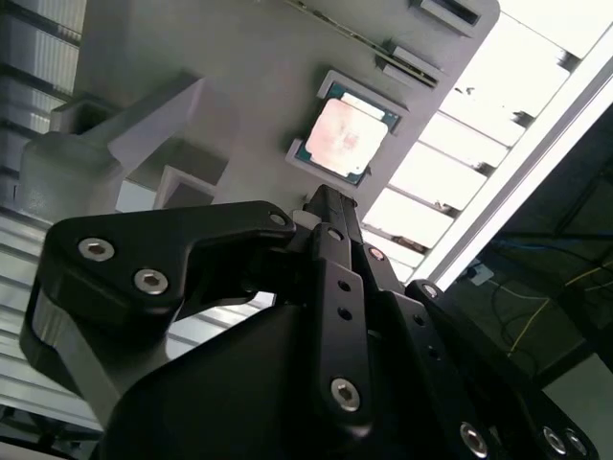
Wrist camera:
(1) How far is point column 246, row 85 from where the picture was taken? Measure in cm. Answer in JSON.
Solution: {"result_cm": 24.1}
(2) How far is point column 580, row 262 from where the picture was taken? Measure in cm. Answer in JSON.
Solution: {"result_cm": 126.3}
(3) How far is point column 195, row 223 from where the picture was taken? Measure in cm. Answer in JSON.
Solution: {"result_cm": 9.3}
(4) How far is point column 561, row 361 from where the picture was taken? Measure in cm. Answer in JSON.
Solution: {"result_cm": 156.5}
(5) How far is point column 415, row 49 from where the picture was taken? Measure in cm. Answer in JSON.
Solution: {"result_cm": 22.4}
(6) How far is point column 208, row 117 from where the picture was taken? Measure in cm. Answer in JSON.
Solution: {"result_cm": 25.2}
